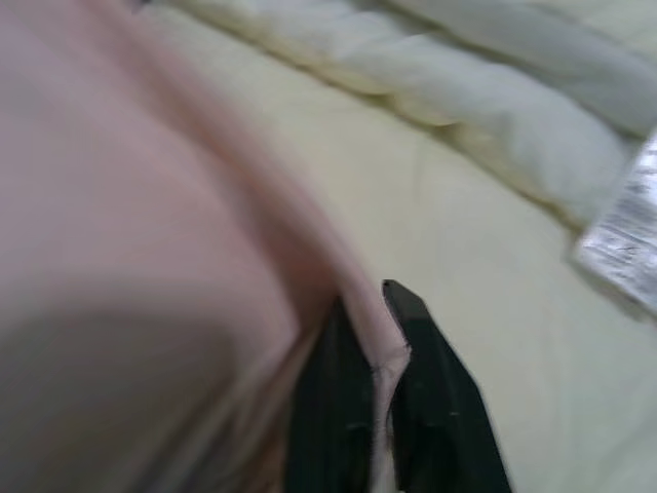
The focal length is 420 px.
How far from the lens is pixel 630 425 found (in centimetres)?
16.7

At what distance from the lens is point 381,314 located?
0.077 metres

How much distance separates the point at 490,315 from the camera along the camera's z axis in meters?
0.167

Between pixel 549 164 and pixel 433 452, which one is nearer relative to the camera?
pixel 433 452

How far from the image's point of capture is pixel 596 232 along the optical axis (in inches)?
6.91

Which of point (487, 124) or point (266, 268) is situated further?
point (487, 124)

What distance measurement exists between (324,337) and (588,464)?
0.147m

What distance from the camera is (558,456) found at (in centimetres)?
15.4

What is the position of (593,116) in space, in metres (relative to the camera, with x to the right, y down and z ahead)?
(0.121, -0.057, 0.188)

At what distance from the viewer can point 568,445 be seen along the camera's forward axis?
15.6cm

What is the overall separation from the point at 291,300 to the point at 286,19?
175 millimetres

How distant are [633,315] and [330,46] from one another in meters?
0.185

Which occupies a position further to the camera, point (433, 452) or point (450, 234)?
point (450, 234)

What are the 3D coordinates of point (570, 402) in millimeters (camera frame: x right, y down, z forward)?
(95, 64, 161)

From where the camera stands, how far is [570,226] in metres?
0.182

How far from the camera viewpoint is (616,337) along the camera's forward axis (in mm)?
174

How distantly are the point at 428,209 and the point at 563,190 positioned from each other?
6.0cm
